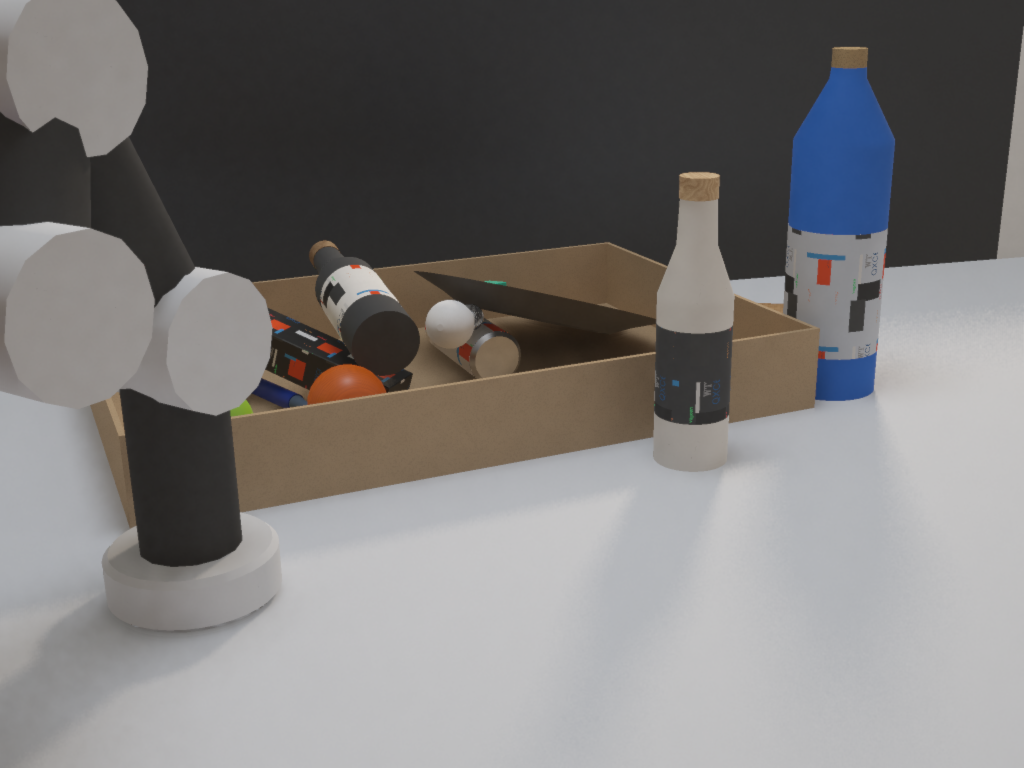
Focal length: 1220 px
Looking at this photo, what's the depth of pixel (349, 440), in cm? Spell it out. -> ninety-three centimetres
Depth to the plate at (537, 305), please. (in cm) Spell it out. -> one hundred fourteen centimetres
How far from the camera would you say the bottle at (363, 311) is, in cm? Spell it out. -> one hundred three centimetres
